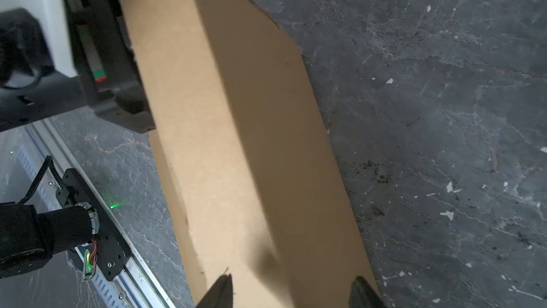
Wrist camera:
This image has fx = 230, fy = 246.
Operator: For alignment with the cardboard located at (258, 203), is a rightward move of the end effector required?
1: No
2: Yes
Robot: 1
Operator: From the fingertips, how far forward (along the gripper axis) is the cardboard?
1: 0.046 metres
2: 0.024 metres
Robot: 2
